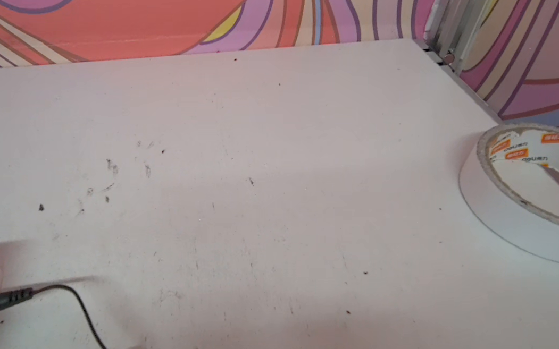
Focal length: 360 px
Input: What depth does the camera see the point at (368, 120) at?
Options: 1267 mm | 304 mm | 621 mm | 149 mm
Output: 304 mm
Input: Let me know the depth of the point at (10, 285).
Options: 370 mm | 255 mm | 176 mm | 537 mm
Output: 176 mm
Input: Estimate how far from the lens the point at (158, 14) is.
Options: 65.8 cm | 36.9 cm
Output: 36.9 cm
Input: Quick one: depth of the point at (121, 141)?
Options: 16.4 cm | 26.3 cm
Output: 26.3 cm
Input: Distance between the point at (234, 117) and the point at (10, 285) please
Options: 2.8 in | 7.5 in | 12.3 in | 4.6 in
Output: 7.5 in
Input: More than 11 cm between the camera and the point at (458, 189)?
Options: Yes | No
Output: Yes
